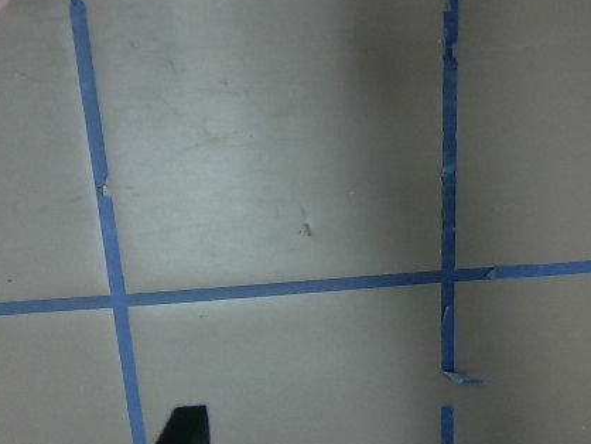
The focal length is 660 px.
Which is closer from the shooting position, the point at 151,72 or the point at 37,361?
the point at 151,72

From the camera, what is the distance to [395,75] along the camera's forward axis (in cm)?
43.5

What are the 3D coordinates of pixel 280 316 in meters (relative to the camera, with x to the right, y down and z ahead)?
(-0.011, 0.070, 0.496)

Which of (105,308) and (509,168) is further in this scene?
(105,308)

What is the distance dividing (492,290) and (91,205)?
29.8cm

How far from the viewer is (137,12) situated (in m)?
0.421

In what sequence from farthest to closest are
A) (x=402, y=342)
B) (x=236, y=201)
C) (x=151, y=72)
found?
(x=402, y=342)
(x=236, y=201)
(x=151, y=72)

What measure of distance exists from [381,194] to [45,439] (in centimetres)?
31.9

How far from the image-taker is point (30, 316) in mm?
494

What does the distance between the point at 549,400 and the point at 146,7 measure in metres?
0.425

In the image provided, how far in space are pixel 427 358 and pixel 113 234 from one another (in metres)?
0.252

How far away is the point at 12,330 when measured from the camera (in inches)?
19.59

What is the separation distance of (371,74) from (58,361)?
0.311 m

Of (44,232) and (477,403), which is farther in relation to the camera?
(477,403)

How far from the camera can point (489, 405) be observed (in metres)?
0.525

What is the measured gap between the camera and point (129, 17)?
1.385 ft

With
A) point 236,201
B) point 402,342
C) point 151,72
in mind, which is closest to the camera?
point 151,72

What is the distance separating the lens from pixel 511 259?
1.581ft

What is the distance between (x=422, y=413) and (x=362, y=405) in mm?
49

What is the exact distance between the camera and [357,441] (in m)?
0.536

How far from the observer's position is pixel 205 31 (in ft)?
1.395

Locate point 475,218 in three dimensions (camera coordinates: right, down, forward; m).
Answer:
(0.131, -0.002, 0.471)

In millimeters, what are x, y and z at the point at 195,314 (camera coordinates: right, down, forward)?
(-73, 68, 495)
